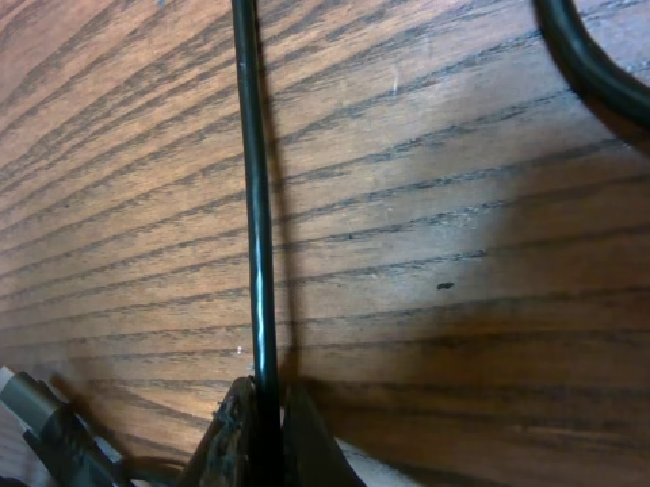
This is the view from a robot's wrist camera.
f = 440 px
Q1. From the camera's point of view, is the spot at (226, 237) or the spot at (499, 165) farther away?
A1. The spot at (226, 237)

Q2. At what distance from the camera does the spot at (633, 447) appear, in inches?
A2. 2.9 inches

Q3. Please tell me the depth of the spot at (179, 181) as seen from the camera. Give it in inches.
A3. 4.3 inches

